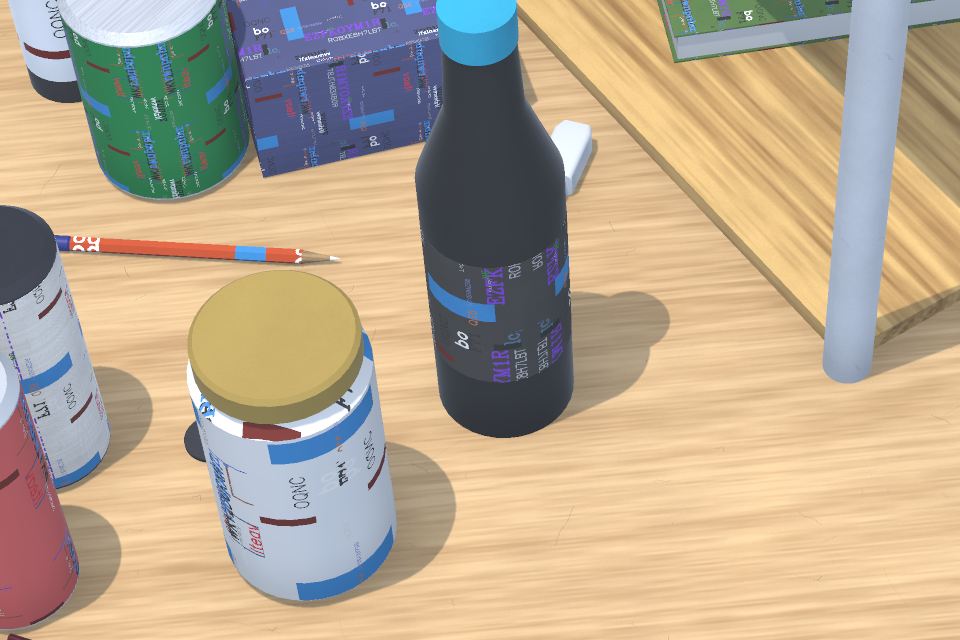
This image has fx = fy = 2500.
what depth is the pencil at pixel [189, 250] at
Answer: 1155 mm
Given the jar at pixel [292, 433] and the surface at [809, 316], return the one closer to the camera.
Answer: the jar at pixel [292, 433]
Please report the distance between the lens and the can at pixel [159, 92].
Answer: 1123 mm
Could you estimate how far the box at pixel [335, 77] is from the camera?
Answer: 1149 mm
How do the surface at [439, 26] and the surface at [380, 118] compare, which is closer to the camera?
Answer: the surface at [439, 26]
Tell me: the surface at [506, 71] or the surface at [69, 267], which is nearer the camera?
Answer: the surface at [506, 71]
